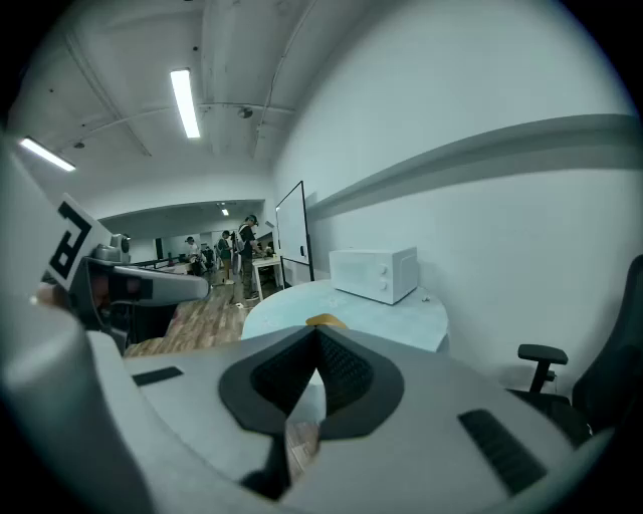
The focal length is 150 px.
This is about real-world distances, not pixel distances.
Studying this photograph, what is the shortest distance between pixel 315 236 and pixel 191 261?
178.26 inches

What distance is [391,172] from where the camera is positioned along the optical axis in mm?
844

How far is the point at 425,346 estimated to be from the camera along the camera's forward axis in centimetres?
36.9

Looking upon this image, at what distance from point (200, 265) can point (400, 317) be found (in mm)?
5649

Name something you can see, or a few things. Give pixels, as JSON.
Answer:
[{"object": "container", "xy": [325, 322]}]

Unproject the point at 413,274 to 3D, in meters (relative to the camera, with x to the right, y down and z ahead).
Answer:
(0.517, 0.118, 0.761)

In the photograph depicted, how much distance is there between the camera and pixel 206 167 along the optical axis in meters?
2.581

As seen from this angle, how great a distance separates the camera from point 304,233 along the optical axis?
5.131ft

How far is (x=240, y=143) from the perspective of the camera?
266.7 cm

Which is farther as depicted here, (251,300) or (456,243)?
(251,300)

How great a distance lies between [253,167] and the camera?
3.088 m

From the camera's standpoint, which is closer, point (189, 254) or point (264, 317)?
point (264, 317)

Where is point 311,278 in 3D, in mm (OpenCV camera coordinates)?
(-90, 264, 1561)

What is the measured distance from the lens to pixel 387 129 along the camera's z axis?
70.8cm

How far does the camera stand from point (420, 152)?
59.0 centimetres

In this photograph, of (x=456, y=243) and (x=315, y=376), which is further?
(x=456, y=243)

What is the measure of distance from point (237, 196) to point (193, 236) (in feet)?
10.102

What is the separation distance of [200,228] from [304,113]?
509.8 cm
